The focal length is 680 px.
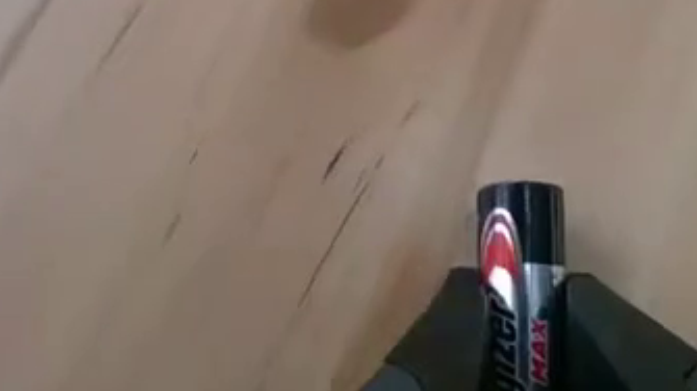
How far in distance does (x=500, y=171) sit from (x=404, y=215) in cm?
1.7

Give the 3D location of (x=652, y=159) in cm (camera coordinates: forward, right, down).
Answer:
(10.6, 5.1, -0.6)

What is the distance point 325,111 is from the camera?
0.11 m

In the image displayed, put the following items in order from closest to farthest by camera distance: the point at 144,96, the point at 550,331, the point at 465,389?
the point at 465,389 < the point at 550,331 < the point at 144,96

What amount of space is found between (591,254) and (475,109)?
0.03 m

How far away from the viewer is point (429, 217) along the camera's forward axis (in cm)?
10.6

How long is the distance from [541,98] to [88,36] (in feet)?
0.24

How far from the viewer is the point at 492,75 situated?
0.11 m

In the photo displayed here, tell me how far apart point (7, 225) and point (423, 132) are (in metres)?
0.06

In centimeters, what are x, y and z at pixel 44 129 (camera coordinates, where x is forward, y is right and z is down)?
(11.1, -4.5, -1.0)

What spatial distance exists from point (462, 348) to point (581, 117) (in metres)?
0.05

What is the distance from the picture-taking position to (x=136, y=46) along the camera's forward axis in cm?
11.3

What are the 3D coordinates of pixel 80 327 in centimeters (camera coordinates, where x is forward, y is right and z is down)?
(10.4, -3.8, 1.9)

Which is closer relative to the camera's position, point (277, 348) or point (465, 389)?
point (465, 389)

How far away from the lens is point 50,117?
0.365 ft

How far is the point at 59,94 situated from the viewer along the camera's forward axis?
112 mm

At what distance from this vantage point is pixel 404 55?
111mm

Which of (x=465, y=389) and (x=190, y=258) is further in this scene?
(x=190, y=258)

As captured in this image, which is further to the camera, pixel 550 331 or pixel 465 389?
pixel 550 331

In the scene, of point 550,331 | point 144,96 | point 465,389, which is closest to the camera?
point 465,389

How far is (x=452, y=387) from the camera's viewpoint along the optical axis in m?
0.07

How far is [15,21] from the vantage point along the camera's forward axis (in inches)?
4.51

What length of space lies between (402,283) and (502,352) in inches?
0.79
